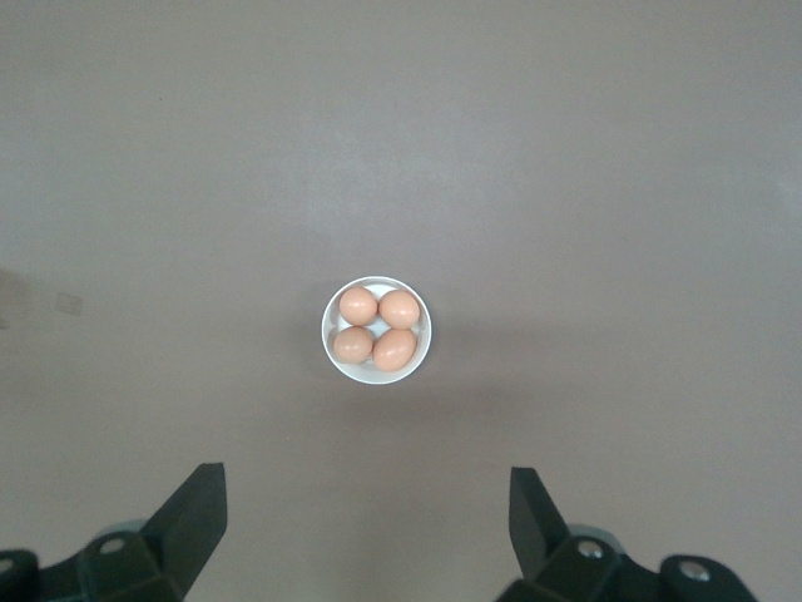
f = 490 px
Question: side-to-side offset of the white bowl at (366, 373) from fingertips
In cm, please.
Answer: left 3

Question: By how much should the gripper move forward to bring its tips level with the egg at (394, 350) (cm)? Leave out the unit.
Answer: 36

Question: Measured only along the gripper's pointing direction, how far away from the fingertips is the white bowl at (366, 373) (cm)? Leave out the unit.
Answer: 37

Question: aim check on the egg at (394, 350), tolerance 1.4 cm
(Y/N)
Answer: N

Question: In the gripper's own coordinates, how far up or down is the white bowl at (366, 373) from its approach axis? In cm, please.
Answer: down 6

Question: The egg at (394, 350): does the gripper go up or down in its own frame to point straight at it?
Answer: down

